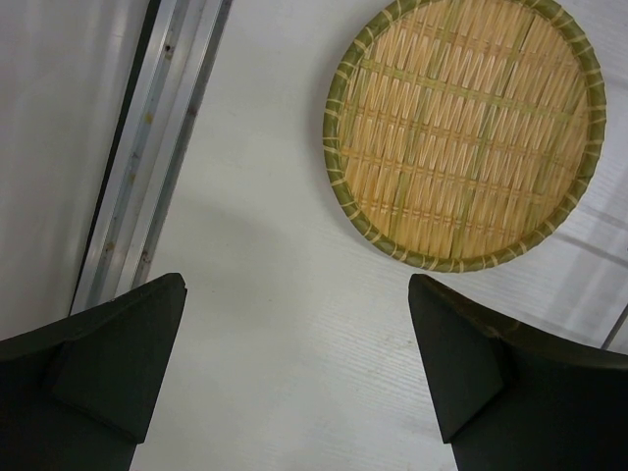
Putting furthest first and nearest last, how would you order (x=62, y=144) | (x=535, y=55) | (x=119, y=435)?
(x=62, y=144) > (x=535, y=55) > (x=119, y=435)

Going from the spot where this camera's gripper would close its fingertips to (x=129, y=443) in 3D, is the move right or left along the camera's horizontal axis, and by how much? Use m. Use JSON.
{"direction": "left", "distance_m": 0.046}

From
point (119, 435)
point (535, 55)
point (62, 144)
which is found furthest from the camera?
point (62, 144)

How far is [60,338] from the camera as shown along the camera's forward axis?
0.274 feet

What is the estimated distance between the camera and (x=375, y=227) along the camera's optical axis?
24.9cm

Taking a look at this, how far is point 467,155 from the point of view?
0.251 m

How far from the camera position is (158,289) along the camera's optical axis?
12.5cm

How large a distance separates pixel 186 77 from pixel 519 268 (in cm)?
27.2

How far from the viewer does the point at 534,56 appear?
0.234 meters

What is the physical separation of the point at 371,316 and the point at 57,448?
227 millimetres

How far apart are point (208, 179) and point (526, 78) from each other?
0.700ft

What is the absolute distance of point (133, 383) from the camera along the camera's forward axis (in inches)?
4.22

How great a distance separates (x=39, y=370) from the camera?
70mm

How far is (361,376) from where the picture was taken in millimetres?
293

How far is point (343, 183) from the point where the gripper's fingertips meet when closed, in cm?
10.6

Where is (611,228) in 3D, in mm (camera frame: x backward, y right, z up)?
(-276, 215, 9)

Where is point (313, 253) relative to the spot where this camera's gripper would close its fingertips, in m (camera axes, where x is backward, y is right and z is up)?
(-0.121, 0.004, 0.007)

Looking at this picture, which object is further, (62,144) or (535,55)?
(62,144)

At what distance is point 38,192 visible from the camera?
0.278 metres

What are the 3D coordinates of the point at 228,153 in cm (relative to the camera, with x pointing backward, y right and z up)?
(-25.3, -5.8, 5.8)

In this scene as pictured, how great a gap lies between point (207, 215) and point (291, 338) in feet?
0.353

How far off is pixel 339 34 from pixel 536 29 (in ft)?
0.390

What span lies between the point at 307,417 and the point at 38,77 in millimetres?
308

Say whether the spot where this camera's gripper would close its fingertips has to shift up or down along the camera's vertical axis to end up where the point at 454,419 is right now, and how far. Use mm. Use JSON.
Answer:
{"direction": "down", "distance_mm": 33}

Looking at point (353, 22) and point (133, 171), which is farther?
point (133, 171)

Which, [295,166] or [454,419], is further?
[295,166]

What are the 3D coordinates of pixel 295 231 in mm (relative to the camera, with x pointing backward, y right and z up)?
(-266, -14, 7)
